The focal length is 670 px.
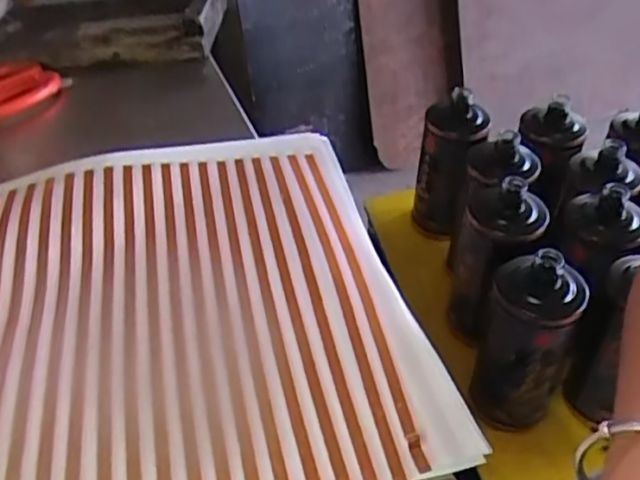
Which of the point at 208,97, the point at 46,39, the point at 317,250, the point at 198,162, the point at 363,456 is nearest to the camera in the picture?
the point at 363,456

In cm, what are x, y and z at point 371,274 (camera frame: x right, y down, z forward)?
(3.0, 2.0, 38.2)

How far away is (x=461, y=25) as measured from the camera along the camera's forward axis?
64.80 inches

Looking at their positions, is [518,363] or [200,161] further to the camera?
[518,363]

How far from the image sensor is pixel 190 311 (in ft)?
1.233

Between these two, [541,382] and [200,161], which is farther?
[541,382]

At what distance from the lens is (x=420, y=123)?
1703 mm

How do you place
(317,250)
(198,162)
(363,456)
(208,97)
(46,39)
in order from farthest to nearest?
(46,39) → (208,97) → (198,162) → (317,250) → (363,456)

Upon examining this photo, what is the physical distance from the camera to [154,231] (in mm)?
420

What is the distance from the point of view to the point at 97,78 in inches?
23.83

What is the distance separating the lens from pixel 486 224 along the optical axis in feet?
2.210

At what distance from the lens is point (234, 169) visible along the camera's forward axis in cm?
46.3

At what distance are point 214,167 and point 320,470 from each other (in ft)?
0.797

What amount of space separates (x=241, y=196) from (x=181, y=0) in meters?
0.307

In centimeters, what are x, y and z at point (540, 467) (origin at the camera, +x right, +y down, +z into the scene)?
(21.2, 21.9, 63.9)

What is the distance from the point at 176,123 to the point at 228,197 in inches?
6.91

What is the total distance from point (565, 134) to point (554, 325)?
33.8 centimetres

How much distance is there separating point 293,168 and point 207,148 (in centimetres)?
6.5

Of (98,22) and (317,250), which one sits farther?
(98,22)

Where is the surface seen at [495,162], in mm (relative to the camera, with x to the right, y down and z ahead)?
(200, -88, 760)

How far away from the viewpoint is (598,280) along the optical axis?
63.8cm

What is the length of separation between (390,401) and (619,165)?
0.540m

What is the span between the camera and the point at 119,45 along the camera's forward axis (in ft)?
1.952
